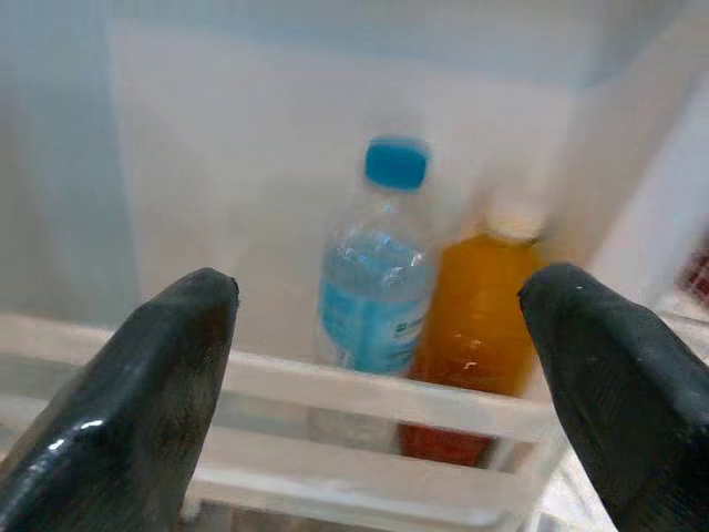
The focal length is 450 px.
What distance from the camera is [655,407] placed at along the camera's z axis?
0.062 meters

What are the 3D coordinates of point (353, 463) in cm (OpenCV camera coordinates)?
(0.0, 10.7, 23.9)

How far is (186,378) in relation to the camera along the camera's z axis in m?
0.071

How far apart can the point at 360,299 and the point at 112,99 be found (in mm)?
195

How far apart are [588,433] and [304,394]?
155 millimetres

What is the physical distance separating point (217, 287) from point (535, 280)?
67 millimetres

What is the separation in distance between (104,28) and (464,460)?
1.032 ft

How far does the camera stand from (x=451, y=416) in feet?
0.690

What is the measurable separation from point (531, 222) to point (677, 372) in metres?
0.190

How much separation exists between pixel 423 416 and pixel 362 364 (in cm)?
4.9

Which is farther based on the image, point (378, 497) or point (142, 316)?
point (378, 497)

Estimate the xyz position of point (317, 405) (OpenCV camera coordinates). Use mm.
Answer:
(-18, 70, 220)

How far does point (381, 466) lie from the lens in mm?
237

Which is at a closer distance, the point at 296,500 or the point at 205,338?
the point at 205,338

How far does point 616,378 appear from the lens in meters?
0.069

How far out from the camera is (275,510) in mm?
256

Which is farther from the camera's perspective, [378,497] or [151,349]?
[378,497]

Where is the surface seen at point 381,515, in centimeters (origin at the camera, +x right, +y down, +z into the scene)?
(1.5, 14.2, 25.1)

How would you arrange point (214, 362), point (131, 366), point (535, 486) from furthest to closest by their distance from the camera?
1. point (535, 486)
2. point (214, 362)
3. point (131, 366)

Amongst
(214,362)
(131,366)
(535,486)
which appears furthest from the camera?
(535,486)

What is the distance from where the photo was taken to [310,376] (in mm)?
205

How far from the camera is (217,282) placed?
94 millimetres

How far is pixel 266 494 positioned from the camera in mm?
249
